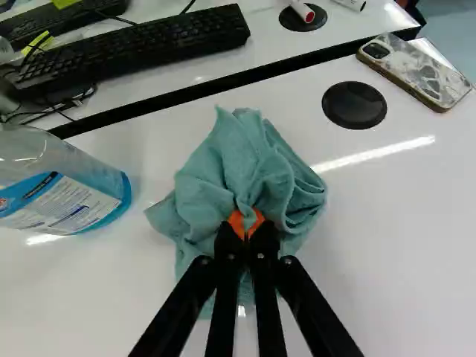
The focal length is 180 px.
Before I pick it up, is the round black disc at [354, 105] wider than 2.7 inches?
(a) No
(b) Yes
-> b
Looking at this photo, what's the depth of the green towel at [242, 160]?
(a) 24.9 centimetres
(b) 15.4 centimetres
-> b
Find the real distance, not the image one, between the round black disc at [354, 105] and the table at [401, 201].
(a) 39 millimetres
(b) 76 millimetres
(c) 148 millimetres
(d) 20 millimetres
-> c
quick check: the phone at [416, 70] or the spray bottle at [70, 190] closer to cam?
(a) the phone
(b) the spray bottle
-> b
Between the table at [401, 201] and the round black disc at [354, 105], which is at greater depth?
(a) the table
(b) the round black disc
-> b
